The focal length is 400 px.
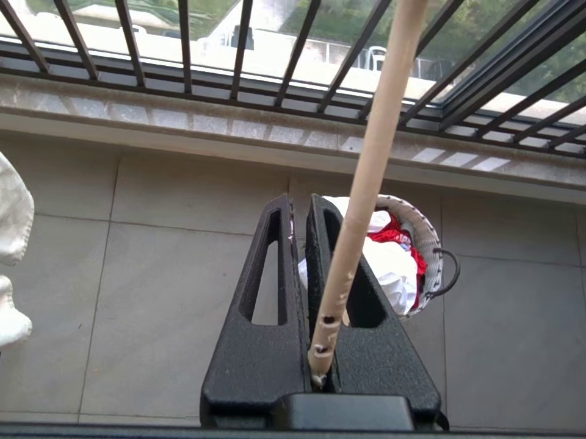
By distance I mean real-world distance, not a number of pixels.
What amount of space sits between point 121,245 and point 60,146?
0.38m

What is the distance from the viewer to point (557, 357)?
1505 mm

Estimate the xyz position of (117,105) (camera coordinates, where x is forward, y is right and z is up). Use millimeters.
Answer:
(1060, -482, 313)

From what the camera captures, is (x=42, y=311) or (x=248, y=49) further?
(x=42, y=311)

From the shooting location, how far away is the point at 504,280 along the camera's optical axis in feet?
4.95

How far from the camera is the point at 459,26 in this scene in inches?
33.72

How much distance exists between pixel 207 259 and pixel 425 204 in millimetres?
808

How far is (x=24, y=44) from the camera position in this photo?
34.52 inches

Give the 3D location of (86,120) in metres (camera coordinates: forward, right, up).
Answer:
(1.045, -0.564, 0.271)

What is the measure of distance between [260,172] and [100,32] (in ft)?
2.12

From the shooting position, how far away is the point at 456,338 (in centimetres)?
143.2

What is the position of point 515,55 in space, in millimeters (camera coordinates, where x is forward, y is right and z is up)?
(929, 497, 369)

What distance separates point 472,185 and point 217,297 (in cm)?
96.7

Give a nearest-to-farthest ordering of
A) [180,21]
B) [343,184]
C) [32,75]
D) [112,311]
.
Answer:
[180,21] → [32,75] → [112,311] → [343,184]

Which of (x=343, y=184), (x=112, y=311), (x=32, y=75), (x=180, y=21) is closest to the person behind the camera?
(x=180, y=21)

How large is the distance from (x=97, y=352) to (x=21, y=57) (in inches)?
33.58

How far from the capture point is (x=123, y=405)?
3.801 ft

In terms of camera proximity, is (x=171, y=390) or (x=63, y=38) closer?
(x=63, y=38)

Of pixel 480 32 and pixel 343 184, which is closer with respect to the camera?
pixel 480 32

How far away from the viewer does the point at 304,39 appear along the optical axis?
855 millimetres

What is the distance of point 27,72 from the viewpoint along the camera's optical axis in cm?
97.7

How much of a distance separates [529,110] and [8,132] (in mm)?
1575

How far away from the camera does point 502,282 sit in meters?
1.51
